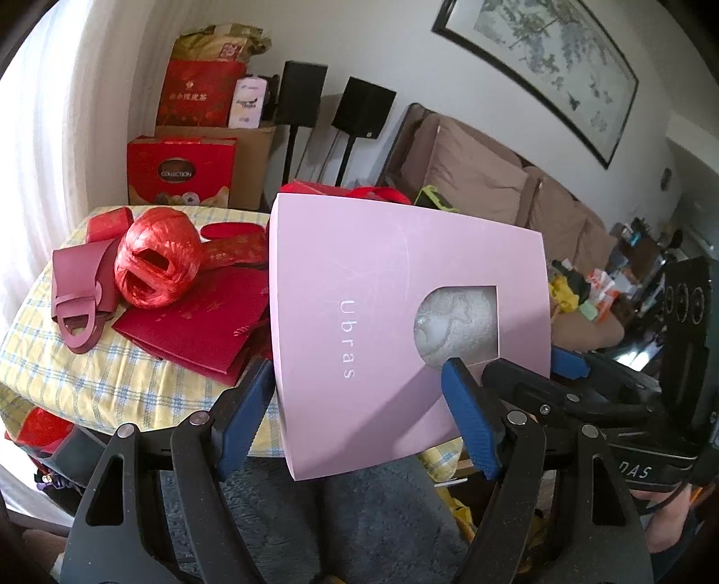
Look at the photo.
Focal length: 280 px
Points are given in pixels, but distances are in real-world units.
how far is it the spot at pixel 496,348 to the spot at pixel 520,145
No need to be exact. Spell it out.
Fifty-nine inches

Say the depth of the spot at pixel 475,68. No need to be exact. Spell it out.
Thirty-four inches

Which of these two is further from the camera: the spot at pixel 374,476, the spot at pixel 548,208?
The spot at pixel 548,208

